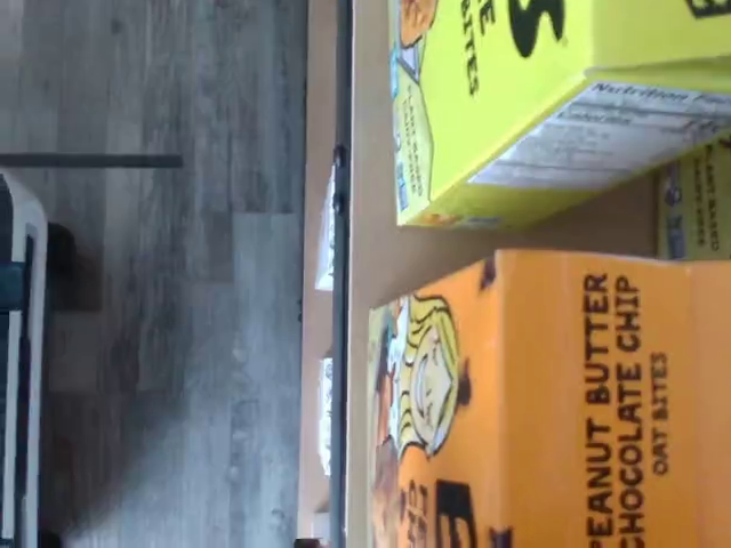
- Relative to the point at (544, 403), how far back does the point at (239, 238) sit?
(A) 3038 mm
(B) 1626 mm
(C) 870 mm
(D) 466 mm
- (C)
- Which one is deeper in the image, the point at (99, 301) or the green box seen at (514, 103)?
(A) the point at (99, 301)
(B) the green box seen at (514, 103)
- (A)
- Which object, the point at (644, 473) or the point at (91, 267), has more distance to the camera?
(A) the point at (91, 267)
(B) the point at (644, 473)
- (A)
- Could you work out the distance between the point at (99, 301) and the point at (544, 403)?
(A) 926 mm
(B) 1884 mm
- (A)
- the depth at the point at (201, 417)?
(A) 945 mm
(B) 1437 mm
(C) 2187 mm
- (A)
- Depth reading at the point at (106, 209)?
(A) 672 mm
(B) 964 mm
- (B)
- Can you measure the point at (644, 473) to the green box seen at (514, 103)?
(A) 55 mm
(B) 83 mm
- (B)
